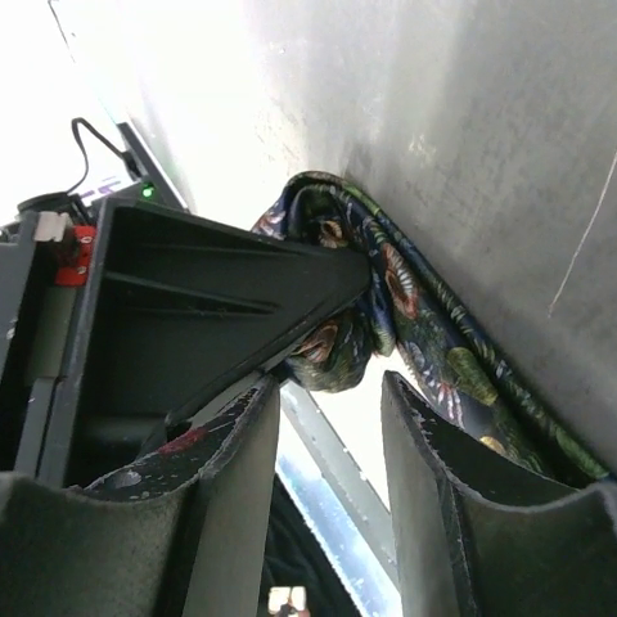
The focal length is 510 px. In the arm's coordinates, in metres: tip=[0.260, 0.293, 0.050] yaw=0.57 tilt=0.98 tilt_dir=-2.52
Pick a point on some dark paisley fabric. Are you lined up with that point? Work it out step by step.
Dark paisley fabric: pixel (409, 314)
Going straight down, the gripper lands at: (409, 335)
Error right in the picture ~ -0.002 m
Error up in the picture ~ 0.008 m
Picture right, in the arm's axes = (cos(yaw), sin(yaw)) = (cos(0.57), sin(0.57)) = (0.842, 0.540)
Picture up, in the arm's axes = (-sin(yaw), cos(yaw)) = (-0.540, 0.842)
Move = error right * picture right + error up * picture up = -0.002 * (0.842, 0.540) + 0.008 * (-0.540, 0.842) = (-0.006, 0.006) m
Goal = tip + move = (0.260, 0.293) + (-0.006, 0.006) = (0.254, 0.299) m
Length of the move = sqrt((-0.006)**2 + 0.006**2) = 0.008 m
Lined up (within 0.02 m)? 0.008 < 0.02, so yes
